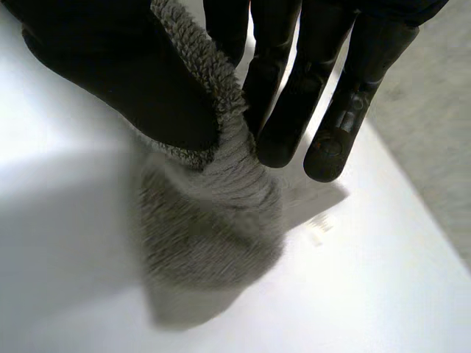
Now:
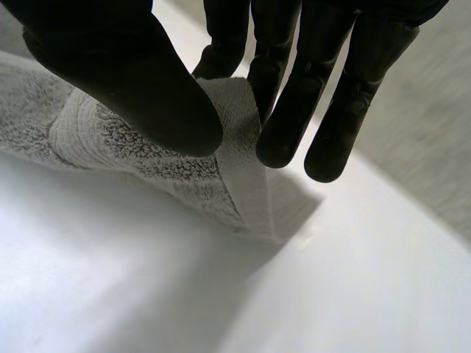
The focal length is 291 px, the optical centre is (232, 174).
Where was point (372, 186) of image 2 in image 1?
[413, 205]
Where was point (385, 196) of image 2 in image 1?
[423, 219]
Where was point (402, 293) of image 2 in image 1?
[437, 320]
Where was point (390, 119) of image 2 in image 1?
[451, 144]
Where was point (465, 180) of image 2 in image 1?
out of view
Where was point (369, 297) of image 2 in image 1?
[411, 314]
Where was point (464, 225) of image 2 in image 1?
out of view
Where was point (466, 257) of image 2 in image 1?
out of view
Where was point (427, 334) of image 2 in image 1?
out of view
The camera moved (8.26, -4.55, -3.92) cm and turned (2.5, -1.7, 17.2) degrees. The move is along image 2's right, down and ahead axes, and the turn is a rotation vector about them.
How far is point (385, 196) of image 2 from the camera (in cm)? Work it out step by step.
Match in image 1: (423, 219)
Lens distortion: small
Corrected for the turn = (423, 219) rotated by (-2.5, 1.7, -17.2) degrees = (443, 172)
Shift in x = 443 - 385 = 58 px
Pixels from centre = 443 - 232 = 211 px
Depth = (focal length * move right - pixels from centre * move ahead) / shift = (291 * 8.26 - 211 * (-3.92)) / 58 = (2403.66 - (-827.12)) / 58 = 3230.78 / 58 = 55.7 cm
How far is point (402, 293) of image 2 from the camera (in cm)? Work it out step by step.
Match in image 1: (437, 320)
Lens distortion: small
Corrected for the turn = (437, 320) rotated by (-2.5, 1.7, -17.2) degrees = (492, 268)
Shift in x = 492 - 402 = 90 px
Pixels from centre = 492 - 232 = 260 px
Depth = (focal length * move right - pixels from centre * move ahead) / shift = (291 * 8.26 - 260 * (-3.92)) / 90 = (2403.66 - (-1019.2)) / 90 = 3422.86 / 90 = 38.0 cm
